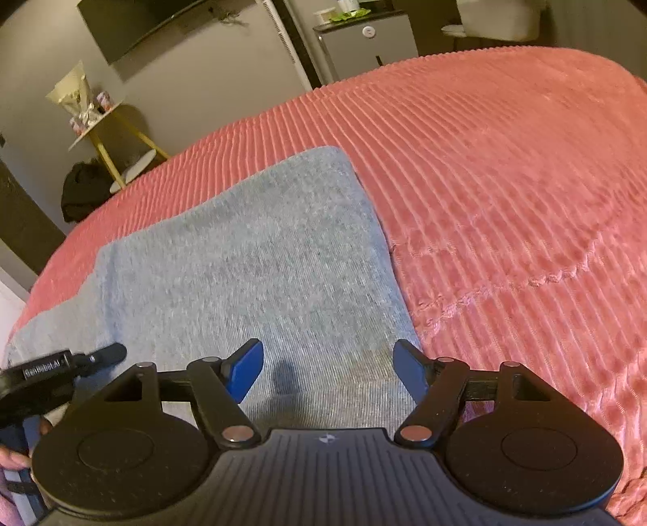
**Question:** Need depth of point (383, 107) from the camera. (Unit: metres) Roughly is fine. Answer in JSON.
**Answer:** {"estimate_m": 0.34}

**Question:** Point (169, 193) — depth? (Unit: metres) Roughly is fine. Answer in JSON.
**Answer:** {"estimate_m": 0.44}

**Question:** In this image, which is closer: point (239, 58) or point (552, 233)? Answer in JSON.
**Answer:** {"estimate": "point (552, 233)"}

**Question:** Next, the distance between point (392, 482) and point (239, 58). (Unit: metres) Roughly is fine. Answer in JSON.
**Answer:** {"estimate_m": 1.87}

